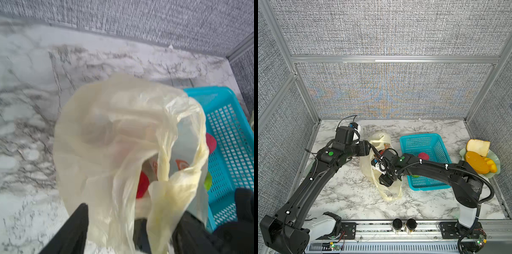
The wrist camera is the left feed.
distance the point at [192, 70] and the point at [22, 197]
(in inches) 25.3in
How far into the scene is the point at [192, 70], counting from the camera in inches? 22.4in
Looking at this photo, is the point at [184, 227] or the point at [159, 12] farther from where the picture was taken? the point at [159, 12]
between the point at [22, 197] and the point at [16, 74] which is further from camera the point at [16, 74]
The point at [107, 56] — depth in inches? 17.3in
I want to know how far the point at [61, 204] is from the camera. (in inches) 11.2in
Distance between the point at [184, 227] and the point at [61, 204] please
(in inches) 11.2in
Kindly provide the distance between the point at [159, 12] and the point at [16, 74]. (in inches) 17.8in
